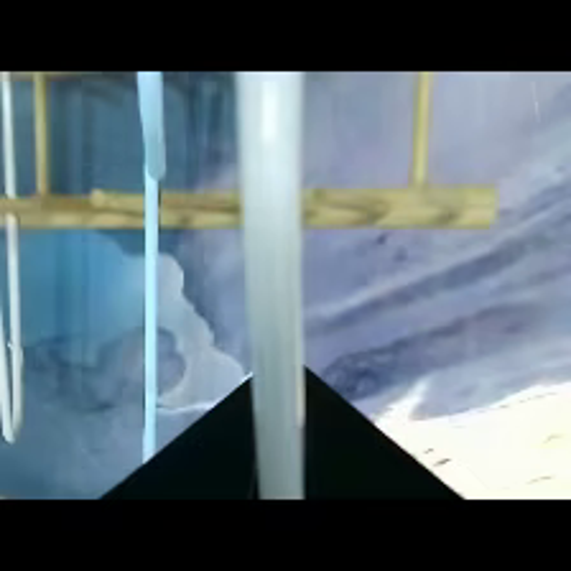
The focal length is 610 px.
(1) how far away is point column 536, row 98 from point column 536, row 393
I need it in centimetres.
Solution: 12.3 centimetres
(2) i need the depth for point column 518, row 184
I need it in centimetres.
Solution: 25.6 centimetres
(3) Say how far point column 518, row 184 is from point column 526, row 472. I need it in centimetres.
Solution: 12.4 centimetres
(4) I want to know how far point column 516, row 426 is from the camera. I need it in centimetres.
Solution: 26.6 centimetres
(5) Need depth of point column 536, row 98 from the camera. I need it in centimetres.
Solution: 24.9 centimetres
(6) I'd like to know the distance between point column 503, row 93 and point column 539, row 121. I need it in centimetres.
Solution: 1.9 centimetres
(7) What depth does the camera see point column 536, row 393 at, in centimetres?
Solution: 26.1 centimetres
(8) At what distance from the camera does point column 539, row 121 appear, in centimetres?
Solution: 25.0 centimetres
